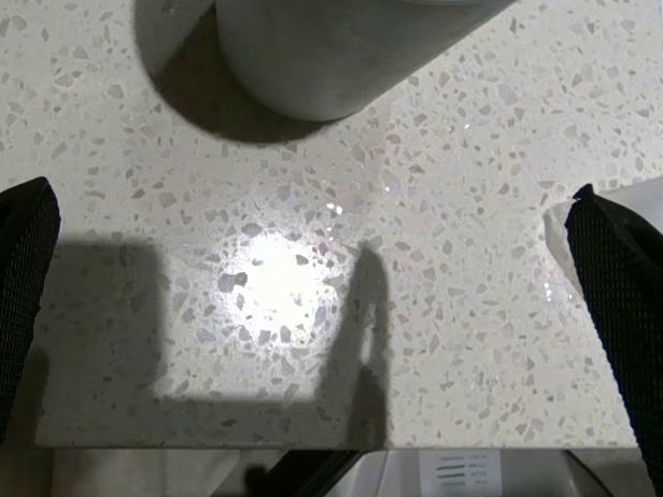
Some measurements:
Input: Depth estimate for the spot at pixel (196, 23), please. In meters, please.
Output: Maybe 0.215 meters.
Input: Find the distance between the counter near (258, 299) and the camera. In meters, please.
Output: Estimated at 0.211 meters.
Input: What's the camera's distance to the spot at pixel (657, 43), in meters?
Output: It's about 0.250 meters away.
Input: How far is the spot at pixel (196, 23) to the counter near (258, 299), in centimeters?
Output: Estimated: 8.9 centimeters.
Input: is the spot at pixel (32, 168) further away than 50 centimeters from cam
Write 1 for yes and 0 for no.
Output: 0
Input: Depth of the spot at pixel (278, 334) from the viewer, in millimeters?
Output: Roughly 211 millimeters.
